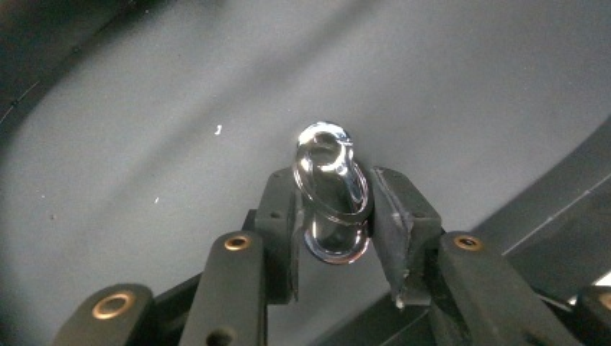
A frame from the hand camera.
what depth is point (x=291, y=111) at 10.9 cm.
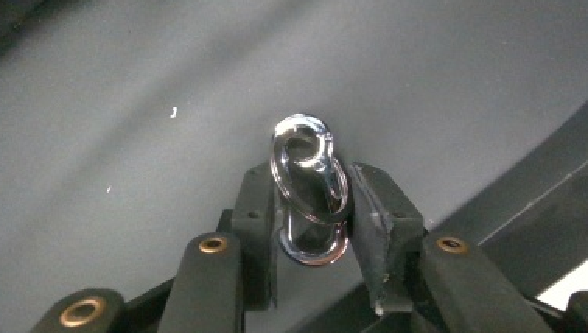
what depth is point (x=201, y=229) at 11.2 cm.
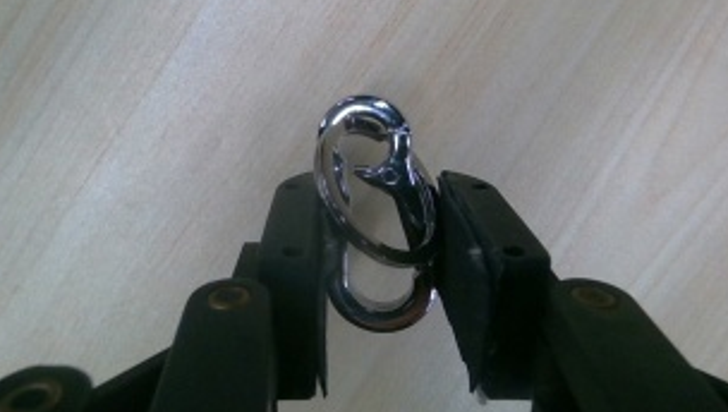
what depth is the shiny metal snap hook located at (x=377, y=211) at 11.3 cm.
